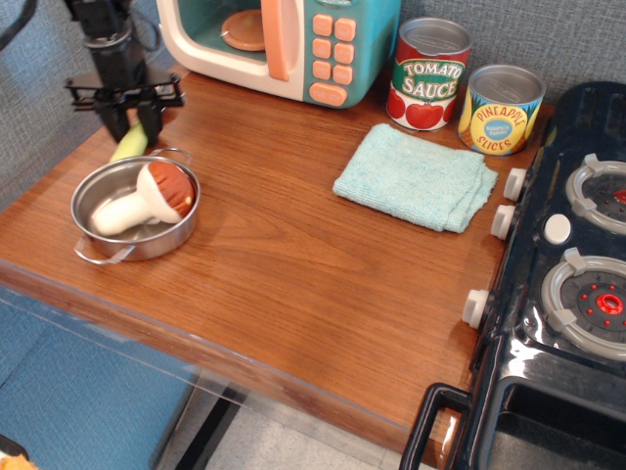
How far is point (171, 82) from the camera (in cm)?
51.8
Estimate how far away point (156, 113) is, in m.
0.54
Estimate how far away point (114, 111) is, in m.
0.53
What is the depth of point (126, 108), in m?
0.54
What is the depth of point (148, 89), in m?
0.53
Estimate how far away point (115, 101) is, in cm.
53.3
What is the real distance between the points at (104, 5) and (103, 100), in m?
0.09
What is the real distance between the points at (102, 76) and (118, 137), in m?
0.06
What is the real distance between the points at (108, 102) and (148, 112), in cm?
3.8
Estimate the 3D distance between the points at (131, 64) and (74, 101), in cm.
7.0
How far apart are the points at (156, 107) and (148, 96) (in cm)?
1.2
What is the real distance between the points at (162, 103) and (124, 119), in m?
0.05
